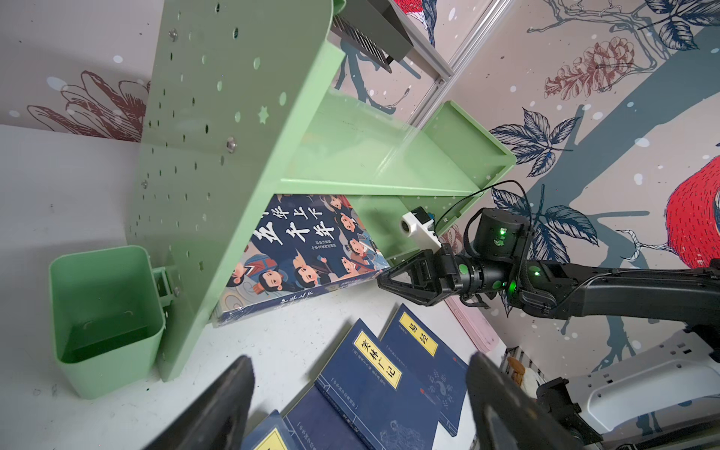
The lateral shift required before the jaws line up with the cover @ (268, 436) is 0.096m left.
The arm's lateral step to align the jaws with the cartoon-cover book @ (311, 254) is 0.053m left.
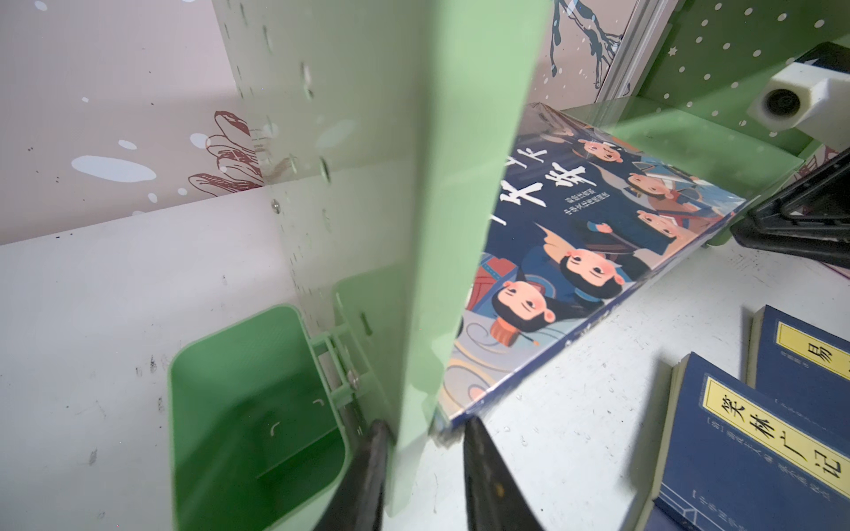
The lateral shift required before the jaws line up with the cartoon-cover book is 0.101m right.
